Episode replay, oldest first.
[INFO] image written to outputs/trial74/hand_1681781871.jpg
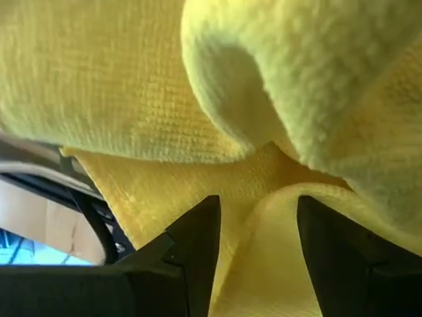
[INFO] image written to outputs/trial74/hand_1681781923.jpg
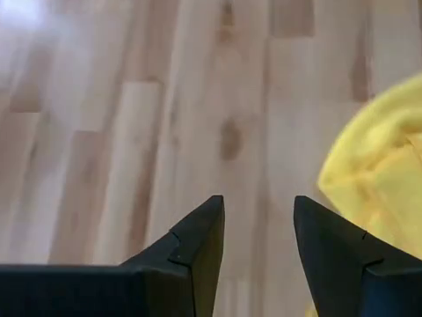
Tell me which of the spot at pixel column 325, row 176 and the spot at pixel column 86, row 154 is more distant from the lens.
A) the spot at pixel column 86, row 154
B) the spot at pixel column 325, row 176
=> A)
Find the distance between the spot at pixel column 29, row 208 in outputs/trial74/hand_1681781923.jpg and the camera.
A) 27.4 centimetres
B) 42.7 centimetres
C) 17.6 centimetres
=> A)
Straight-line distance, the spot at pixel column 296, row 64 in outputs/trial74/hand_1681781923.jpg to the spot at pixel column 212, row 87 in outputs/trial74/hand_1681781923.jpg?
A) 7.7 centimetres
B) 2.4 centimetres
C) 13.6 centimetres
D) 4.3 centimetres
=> A)
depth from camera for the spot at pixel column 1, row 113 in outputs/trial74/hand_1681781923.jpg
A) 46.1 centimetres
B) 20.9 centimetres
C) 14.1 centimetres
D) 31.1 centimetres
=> D)
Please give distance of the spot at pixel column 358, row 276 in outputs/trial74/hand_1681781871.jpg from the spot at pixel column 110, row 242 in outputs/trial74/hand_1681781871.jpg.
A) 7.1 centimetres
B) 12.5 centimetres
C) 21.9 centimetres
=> C)
